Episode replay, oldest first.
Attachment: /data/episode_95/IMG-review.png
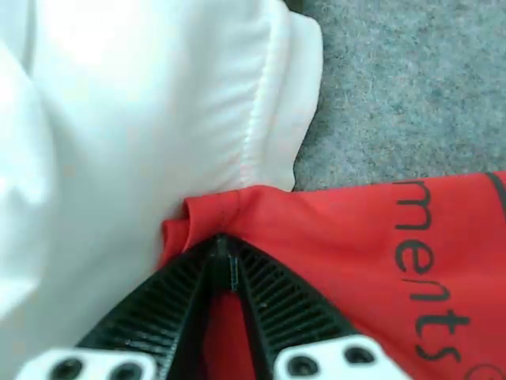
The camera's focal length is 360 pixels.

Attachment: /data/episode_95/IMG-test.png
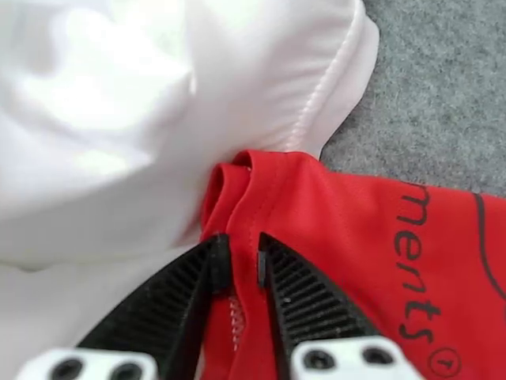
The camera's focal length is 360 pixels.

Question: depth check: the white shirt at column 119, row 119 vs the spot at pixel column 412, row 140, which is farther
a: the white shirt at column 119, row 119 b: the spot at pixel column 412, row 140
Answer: b: the spot at pixel column 412, row 140

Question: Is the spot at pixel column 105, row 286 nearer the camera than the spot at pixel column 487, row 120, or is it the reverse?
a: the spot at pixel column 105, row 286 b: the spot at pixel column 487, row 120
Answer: a: the spot at pixel column 105, row 286

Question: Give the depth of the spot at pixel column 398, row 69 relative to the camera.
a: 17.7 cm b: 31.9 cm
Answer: a: 17.7 cm

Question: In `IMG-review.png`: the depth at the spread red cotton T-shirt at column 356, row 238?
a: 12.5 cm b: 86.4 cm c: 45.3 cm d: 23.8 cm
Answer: a: 12.5 cm

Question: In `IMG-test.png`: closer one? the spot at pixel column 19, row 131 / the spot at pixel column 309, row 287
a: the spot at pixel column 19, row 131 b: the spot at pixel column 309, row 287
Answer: a: the spot at pixel column 19, row 131

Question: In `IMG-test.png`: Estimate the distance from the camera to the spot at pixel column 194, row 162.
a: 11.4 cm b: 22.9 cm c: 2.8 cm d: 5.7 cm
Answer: a: 11.4 cm

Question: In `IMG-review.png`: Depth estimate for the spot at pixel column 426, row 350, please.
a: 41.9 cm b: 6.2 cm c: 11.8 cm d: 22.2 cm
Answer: c: 11.8 cm

